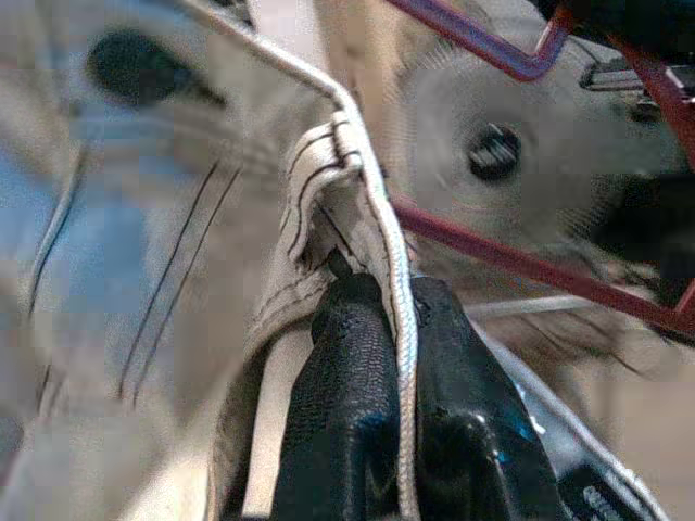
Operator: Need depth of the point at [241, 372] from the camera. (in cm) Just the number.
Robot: 10.5
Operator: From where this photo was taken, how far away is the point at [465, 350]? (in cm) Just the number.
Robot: 6.1
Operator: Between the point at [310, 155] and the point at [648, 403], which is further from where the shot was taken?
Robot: point at [648, 403]
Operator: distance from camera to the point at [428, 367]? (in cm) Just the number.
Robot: 6.0
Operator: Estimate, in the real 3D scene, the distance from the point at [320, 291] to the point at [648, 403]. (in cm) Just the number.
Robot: 103.2
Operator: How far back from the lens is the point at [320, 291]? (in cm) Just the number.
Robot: 8.8
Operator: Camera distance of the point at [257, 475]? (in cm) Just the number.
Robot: 7.8
